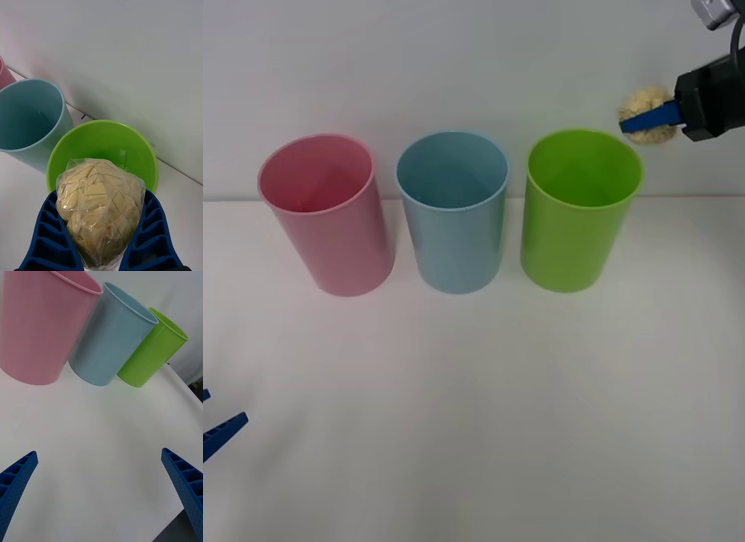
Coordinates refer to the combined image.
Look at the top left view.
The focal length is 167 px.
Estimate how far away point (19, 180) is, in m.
0.479
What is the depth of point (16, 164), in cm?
50.4
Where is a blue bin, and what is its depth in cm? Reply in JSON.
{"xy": [29, 119], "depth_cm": 44.1}
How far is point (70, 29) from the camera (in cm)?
32.3
